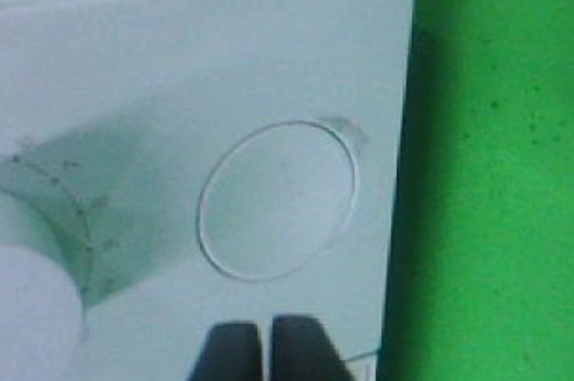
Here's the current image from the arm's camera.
* **the round button span across:** 3.4 centimetres
* **the round button depth value:** 17.9 centimetres
